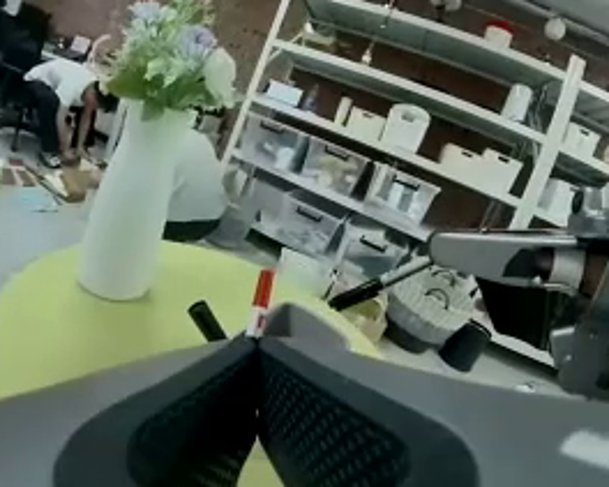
[request] Judge whether the red-capped pen at <264, 287> lies more than 0.7 metres away from the camera.
[reply] no
[request] Judge whether the spot at <1, 49> lies more than 5 metres away from the camera.
[reply] no
[request] Judge whether the spot at <391, 95> lies more than 1 metre away from the camera.
[reply] yes
[request] Judge whether the spot at <326, 192> lies more than 5 metres away from the camera.
[reply] no
[request] Judge whether the spot at <47, 79> lies more than 3.5 metres away from the camera.
[reply] no
[request] Judge whether the spot at <181, 195> lies more than 3 metres away from the camera.
[reply] no
[request] how far away is the spot at <310, 118> from the camera in this shot
[meters]
[reply] 2.28 metres
